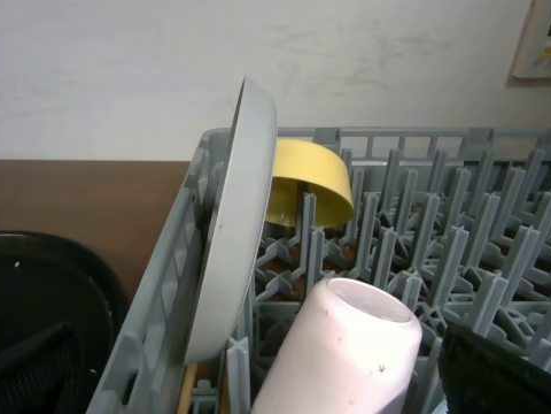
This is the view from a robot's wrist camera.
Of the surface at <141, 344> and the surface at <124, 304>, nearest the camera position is the surface at <141, 344>.
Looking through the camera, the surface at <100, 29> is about 53.2 cm away.
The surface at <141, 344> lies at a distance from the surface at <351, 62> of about 50.4 cm.
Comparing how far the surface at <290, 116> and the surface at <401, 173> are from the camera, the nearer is the surface at <401, 173>.
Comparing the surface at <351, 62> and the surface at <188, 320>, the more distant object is the surface at <351, 62>.
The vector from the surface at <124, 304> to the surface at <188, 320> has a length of 7.8 cm.
